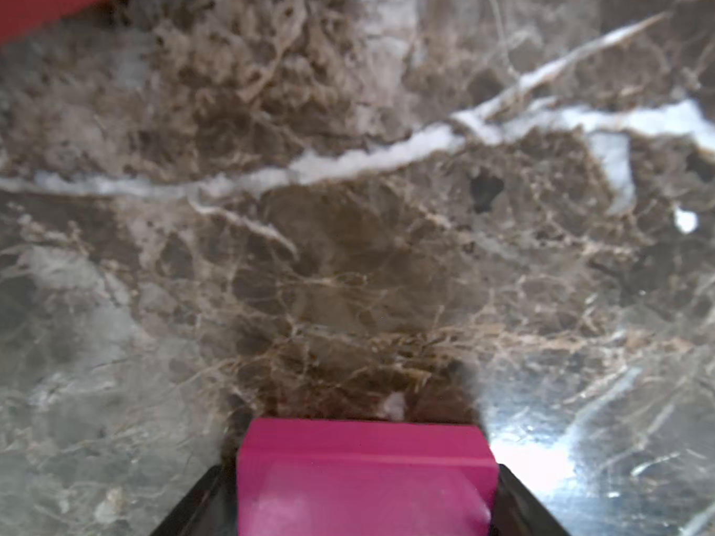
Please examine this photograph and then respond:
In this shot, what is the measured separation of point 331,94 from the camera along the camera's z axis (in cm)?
7.8

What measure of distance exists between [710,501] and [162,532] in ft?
0.479

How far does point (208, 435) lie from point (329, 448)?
1.38 inches

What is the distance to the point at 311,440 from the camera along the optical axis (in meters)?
0.083

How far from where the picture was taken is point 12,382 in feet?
0.290

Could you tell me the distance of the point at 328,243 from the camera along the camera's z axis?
8.4 cm

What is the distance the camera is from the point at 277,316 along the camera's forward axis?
87mm

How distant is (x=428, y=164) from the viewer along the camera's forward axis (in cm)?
8.2

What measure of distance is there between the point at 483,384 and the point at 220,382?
2.70 inches

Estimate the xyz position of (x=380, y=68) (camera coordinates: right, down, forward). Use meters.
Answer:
(0.005, -0.040, 0.078)

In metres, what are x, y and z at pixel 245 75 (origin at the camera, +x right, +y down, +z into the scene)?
(-0.024, -0.039, 0.077)

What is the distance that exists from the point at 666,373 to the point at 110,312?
0.144 meters

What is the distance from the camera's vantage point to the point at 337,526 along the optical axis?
82mm

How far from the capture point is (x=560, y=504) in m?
0.099

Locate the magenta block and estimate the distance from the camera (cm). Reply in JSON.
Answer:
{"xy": [364, 520], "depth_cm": 8.1}
